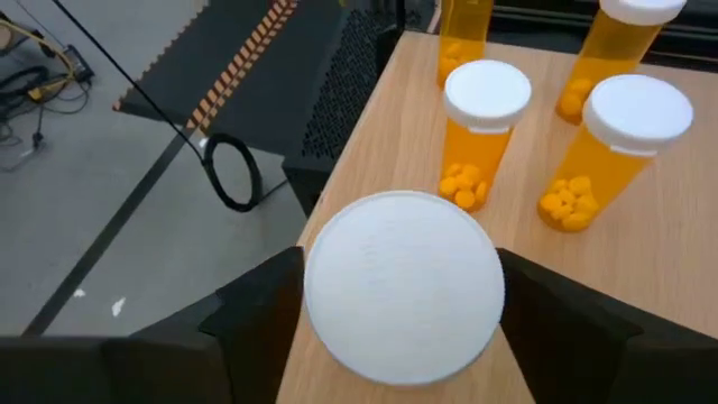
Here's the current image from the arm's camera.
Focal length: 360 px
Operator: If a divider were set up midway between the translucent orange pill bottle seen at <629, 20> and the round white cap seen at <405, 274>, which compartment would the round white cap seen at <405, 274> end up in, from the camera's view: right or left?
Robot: Left
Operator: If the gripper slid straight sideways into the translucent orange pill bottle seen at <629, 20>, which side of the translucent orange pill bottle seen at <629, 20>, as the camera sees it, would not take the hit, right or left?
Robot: Right
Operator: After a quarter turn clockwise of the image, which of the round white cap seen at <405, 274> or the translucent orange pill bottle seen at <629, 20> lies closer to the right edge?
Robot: The translucent orange pill bottle
